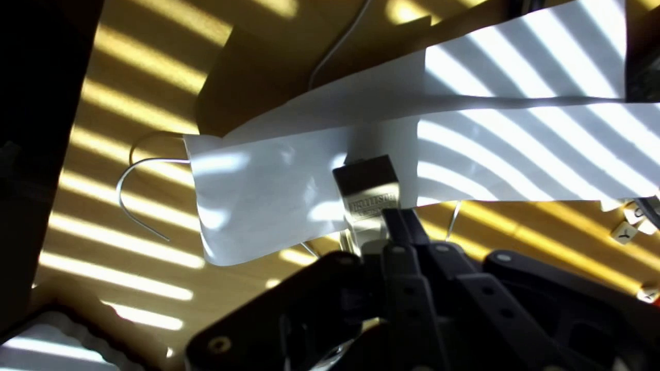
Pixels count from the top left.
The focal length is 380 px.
line length the long white paper seen at (268, 191) to the metal stapler seen at (370, 198): 0.060 m.
estimated 3D distance, the surface at (103, 78) to the surface at (545, 149): 0.276 m.
lens-to-long white paper seen at (268, 191) distance: 0.220 m.
estimated depth of the metal stapler seen at (370, 198): 0.203 m.
distance from camera to the surface at (545, 149): 0.256 m.
